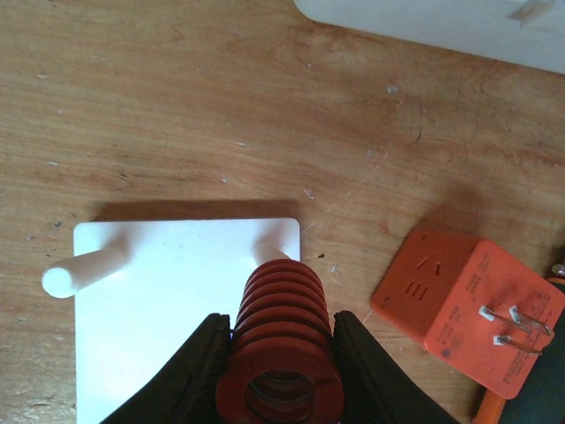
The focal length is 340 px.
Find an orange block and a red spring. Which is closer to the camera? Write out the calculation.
Orange block: pixel (442, 276), depth: about 16.7 cm
Red spring: pixel (281, 379), depth: about 8.9 cm
Compare the depths: 8.9 < 16.7
Closer to the camera: red spring
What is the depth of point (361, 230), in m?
0.21
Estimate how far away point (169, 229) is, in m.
0.18
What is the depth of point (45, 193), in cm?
18.9
